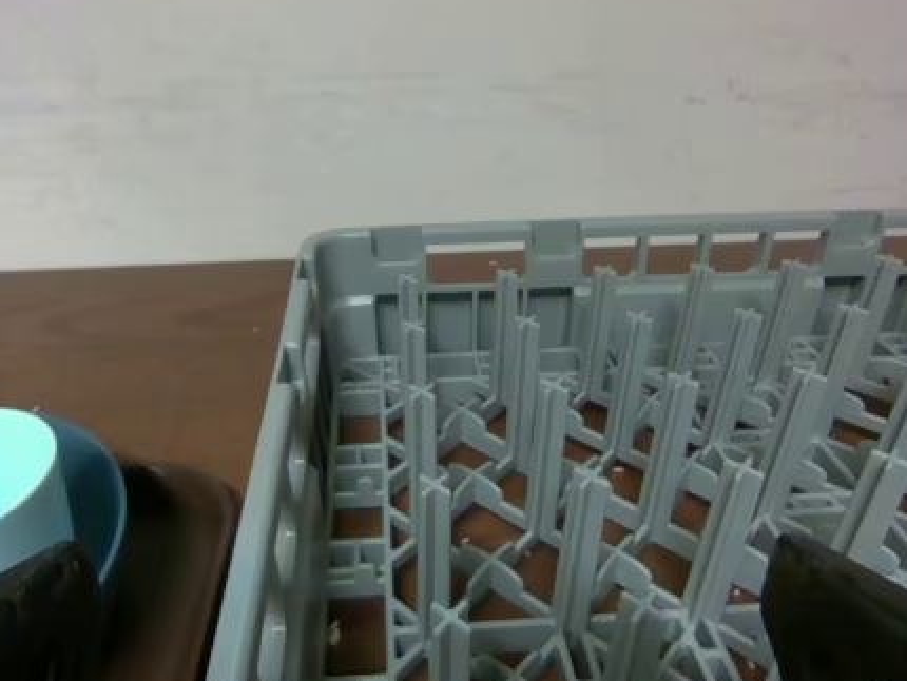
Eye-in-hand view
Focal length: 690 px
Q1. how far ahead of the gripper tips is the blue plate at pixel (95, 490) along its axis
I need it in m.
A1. I'd say 0.174 meters.

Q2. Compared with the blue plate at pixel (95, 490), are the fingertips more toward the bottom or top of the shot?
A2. The fingertips are nearer the bottom of the shot than the blue plate at pixel (95, 490).

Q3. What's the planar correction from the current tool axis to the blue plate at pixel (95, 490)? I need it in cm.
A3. Go 14.2 centimeters to the left and 11.1 centimeters down.

